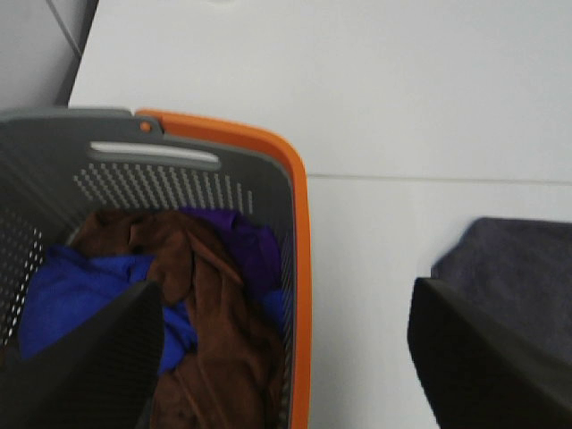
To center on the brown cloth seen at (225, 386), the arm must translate left.
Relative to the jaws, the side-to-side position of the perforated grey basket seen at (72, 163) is 7.2 inches left.
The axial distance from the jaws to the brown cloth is 7.0 inches.
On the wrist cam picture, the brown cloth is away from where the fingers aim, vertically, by 7.8 inches down.
